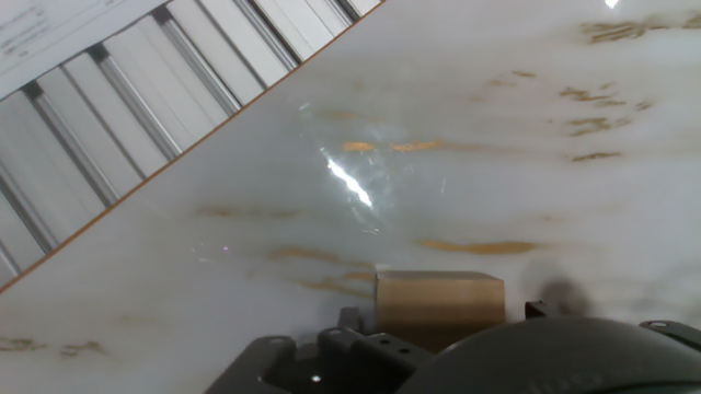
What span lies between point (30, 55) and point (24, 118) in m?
0.039

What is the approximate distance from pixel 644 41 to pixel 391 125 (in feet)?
0.523

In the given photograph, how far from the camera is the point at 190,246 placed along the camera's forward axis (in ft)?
0.948

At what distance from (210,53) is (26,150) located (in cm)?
12.4

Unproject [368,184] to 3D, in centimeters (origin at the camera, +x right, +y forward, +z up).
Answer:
(0.7, 29.1, 0.9)

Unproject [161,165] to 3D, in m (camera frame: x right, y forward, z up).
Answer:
(-0.117, 0.296, 0.020)

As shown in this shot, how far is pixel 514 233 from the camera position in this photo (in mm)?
287

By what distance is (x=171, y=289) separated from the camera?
287 mm

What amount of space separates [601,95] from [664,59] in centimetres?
4.4

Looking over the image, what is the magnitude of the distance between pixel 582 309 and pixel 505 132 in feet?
0.360

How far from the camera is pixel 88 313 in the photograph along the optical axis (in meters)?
0.286

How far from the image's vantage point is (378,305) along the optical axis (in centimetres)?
22.3

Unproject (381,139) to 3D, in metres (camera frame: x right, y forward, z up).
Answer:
(0.014, 0.293, 0.035)

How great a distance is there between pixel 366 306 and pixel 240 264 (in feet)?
0.253

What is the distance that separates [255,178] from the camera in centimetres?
29.2

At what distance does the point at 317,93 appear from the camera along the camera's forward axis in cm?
29.7

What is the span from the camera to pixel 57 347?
11.19 inches

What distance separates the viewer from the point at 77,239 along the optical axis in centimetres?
29.1

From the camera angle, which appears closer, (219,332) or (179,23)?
(219,332)
